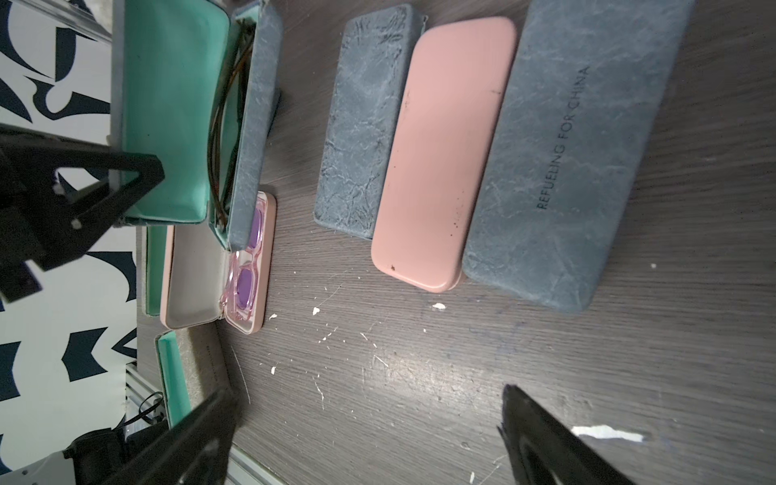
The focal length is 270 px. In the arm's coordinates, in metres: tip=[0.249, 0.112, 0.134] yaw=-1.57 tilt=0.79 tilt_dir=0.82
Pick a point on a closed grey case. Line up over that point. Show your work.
Closed grey case: at (575, 168)
Where the gripper would land: (483, 326)
Error right in the image ≈ 0.056 m
Error up in the image ≈ 0.088 m
Image right, in the arm's axes = (cos(yaw), sin(yaw)) = (cos(-1.57), sin(-1.57)) = (0.001, -1.000)
Image up, in the arm's axes = (-sin(yaw), cos(yaw)) = (1.000, 0.001)
Move = error right · image right + error up · image up = 0.056 · (0.001, -1.000) + 0.088 · (1.000, 0.001) = (0.088, -0.056) m
Target = tip + move = (0.249, 0.112) + (0.088, -0.056) = (0.337, 0.056) m
Length of the move = √(0.088² + (-0.056)²) = 0.104 m
Lined up before the move (within 0.02 m)? 0.104 ≥ 0.02, so no
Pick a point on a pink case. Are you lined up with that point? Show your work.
Pink case: at (441, 155)
Where the gripper would land: (483, 326)
Error right in the image ≈ -0.017 m
Error up in the image ≈ 0.109 m
Image right, in the arm's axes = (cos(yaw), sin(yaw)) = (cos(-1.57), sin(-1.57)) = (0.001, -1.000)
Image up, in the arm's axes = (-sin(yaw), cos(yaw)) = (1.000, 0.001)
Move = error right · image right + error up · image up = -0.017 · (0.001, -1.000) + 0.109 · (1.000, 0.001) = (0.109, 0.017) m
Target = tip + move = (0.249, 0.112) + (0.109, 0.017) = (0.358, 0.129) m
Length of the move = √(0.109² + 0.017²) = 0.110 m
Lined up (within 0.02 m)? 0.110 ≥ 0.02, so no
